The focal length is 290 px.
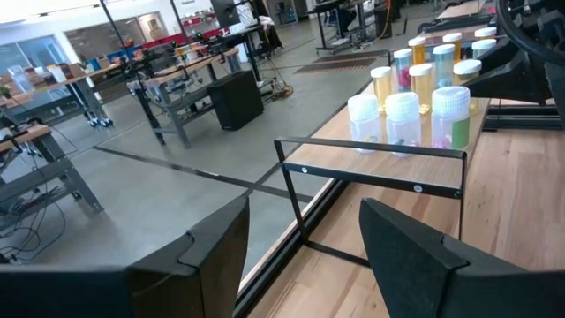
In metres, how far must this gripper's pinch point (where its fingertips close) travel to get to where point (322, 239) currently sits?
0.330

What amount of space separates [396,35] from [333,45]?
105.0 cm

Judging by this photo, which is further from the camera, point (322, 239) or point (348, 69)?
point (348, 69)

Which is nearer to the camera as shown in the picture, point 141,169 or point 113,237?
point 113,237

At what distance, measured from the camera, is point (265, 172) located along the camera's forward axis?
231.1cm

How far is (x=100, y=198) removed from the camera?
2.631 metres

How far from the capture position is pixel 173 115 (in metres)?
3.136

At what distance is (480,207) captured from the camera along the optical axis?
0.398 metres

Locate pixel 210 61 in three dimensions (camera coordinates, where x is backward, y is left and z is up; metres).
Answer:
(-3.334, 0.862, 1.168)

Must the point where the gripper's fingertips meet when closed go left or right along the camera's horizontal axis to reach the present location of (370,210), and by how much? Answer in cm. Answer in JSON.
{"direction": "right", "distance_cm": 1.9}

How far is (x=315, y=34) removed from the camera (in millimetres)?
5675

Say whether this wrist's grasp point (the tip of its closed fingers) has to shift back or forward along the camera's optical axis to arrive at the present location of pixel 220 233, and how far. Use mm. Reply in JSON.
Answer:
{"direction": "back", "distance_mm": 36}

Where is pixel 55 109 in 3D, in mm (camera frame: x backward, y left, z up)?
(-4160, 3370, 768)

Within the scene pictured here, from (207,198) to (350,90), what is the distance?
6.976ft

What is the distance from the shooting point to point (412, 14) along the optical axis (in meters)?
5.077

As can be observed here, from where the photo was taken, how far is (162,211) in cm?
216.4

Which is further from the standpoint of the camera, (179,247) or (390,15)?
(390,15)

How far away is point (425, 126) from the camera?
34.0 centimetres

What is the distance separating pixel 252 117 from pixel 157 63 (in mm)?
1232

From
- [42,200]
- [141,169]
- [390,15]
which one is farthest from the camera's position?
[390,15]

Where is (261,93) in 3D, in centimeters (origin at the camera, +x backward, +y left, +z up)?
(-383.0, 30.2, 91.1)

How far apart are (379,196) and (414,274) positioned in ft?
1.383

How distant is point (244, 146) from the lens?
2.849 meters

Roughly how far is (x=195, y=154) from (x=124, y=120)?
205.5 cm

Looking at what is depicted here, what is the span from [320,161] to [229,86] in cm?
295.4

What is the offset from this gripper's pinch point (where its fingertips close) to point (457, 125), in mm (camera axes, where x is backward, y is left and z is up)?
(-150, -148, 51)

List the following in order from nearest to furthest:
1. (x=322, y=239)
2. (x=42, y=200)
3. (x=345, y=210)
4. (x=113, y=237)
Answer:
(x=322, y=239), (x=345, y=210), (x=113, y=237), (x=42, y=200)
